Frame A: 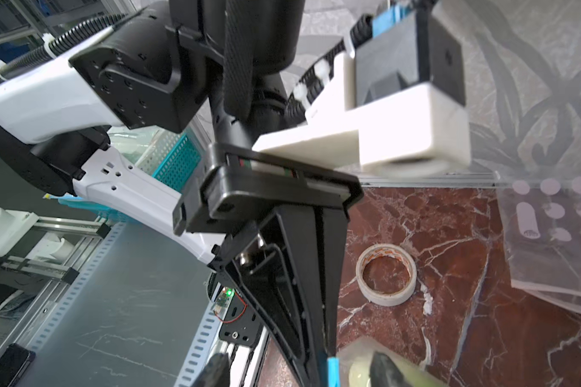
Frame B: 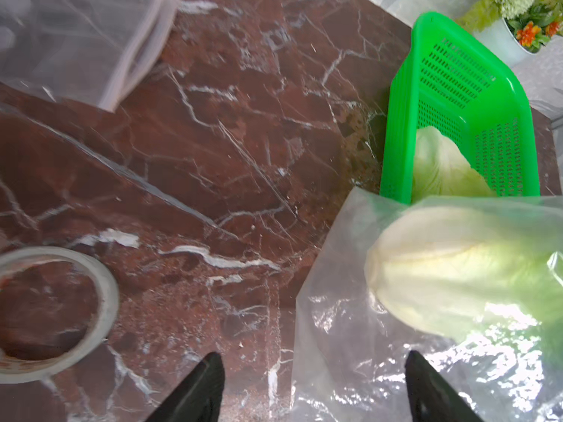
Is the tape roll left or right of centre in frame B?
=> Left.
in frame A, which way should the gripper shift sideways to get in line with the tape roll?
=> Right.
